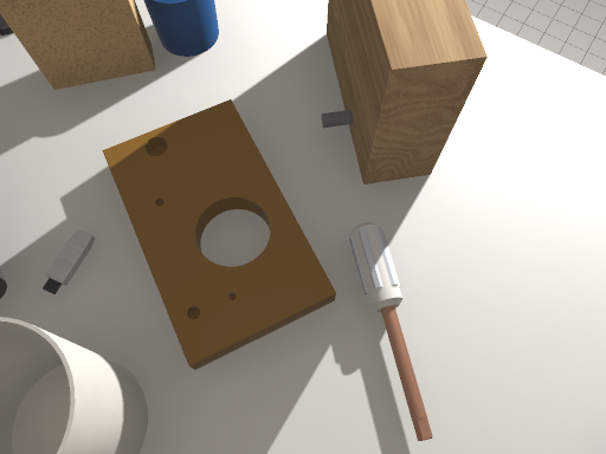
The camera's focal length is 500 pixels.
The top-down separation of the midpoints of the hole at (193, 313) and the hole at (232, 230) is 2 in.
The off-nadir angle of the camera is 23 degrees.
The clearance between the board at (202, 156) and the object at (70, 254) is 1 in.
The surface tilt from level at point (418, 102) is 90 degrees.
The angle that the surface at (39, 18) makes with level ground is 90 degrees.
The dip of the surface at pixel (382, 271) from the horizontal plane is 8 degrees.
